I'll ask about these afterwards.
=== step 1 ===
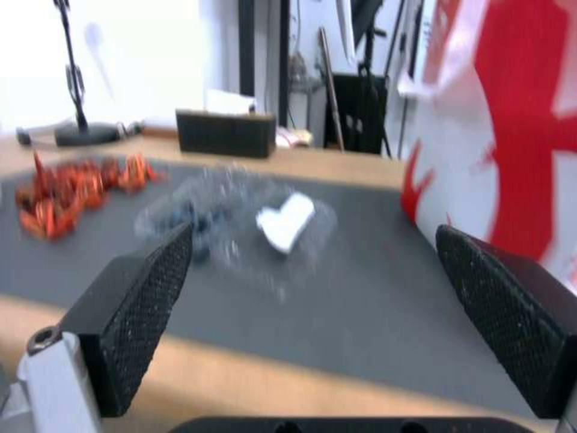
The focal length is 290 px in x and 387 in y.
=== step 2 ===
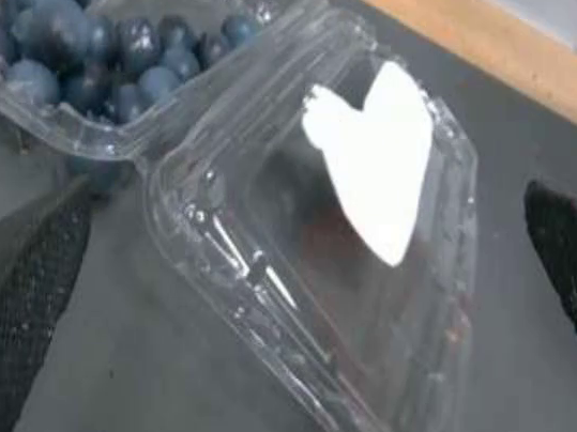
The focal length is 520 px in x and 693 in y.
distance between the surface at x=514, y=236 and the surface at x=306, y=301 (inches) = 5
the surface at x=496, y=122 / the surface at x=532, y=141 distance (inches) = 1
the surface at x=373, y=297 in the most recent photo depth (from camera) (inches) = 8
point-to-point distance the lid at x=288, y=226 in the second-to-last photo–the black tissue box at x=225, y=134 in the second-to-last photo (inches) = 15
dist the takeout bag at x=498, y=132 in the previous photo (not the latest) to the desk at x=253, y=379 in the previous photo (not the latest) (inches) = 10
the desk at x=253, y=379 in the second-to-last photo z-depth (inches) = 9
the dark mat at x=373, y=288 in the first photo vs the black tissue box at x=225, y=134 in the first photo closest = dark mat
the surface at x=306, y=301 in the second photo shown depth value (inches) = 7
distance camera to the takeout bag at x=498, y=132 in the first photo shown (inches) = 10
